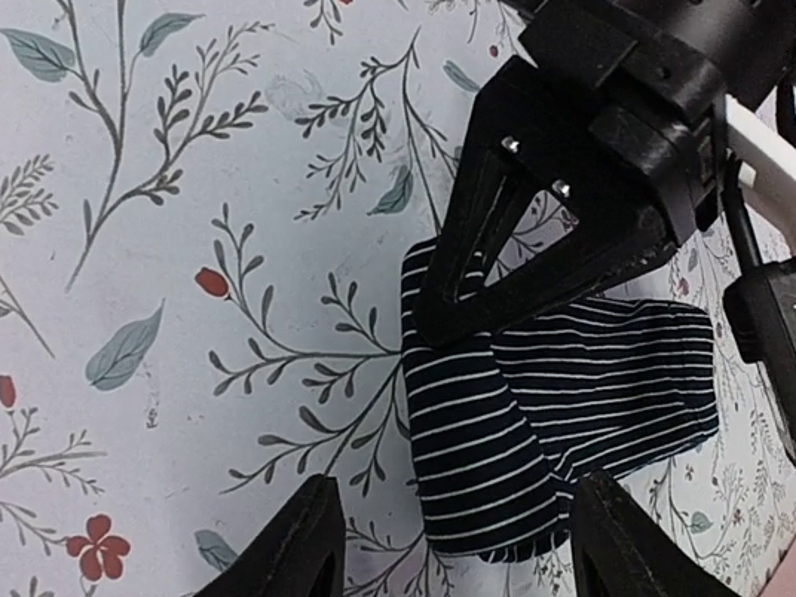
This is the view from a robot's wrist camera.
TCP lateral offset to the roll seen at (545, 404): right: 3.5 cm
end effector to the roll seen at (545, 404) axial: 7.7 cm
